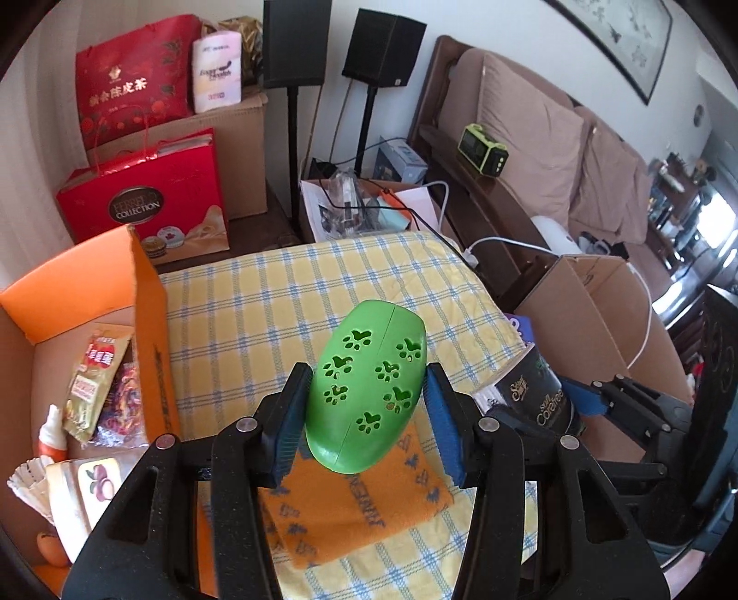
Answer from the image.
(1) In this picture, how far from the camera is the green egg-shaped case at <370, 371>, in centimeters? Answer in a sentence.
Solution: The green egg-shaped case at <370, 371> sits 10.2 cm from the camera.
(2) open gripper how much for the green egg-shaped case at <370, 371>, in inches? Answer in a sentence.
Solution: The physical width of the green egg-shaped case at <370, 371> comes out to 1.6 in.
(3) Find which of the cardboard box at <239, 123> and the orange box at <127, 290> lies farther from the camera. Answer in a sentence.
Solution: For the cardboard box at <239, 123> versus the orange box at <127, 290>, the deeper object is the cardboard box.
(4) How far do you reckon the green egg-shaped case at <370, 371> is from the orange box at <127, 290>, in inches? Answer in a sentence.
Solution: distance from the green egg-shaped case at <370, 371> to the orange box at <127, 290> is roughly 10.5 in
